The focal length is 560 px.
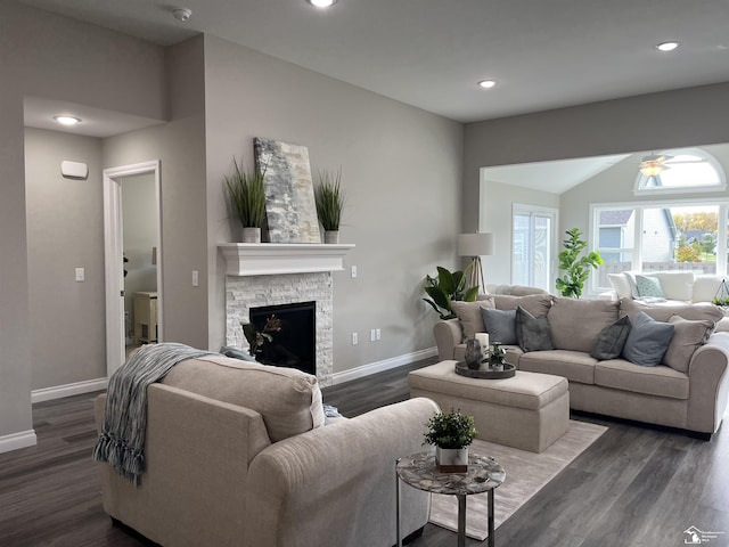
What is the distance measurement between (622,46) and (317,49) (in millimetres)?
2490

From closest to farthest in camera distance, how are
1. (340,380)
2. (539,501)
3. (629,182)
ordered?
(539,501) → (340,380) → (629,182)

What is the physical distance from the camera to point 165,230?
4699mm

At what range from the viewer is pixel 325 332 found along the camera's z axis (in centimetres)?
533

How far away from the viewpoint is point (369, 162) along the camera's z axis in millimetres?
5859

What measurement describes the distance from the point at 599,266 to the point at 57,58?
987 centimetres

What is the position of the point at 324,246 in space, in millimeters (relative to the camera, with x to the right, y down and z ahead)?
(-364, -241, 5023)

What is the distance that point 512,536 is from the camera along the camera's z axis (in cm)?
264

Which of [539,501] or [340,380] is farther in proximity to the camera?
[340,380]

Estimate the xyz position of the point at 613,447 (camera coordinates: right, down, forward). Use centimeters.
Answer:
(171, 119, 382)

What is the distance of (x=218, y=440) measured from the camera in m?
2.08

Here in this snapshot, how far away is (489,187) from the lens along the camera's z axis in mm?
8930

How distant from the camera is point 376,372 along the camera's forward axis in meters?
6.03

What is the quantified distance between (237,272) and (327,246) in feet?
3.22

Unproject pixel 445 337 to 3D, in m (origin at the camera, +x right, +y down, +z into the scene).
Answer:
(0.76, 0.60, 5.20)

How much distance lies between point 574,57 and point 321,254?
2787 mm

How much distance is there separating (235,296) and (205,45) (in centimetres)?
197

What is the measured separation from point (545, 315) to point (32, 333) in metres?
4.57

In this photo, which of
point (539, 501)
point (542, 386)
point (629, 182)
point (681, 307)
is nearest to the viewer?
point (539, 501)

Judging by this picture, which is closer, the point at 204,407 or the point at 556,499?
the point at 204,407

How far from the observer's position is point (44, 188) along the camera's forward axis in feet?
16.1

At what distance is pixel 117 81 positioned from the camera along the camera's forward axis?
14.1 feet

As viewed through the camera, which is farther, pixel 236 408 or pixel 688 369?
pixel 688 369
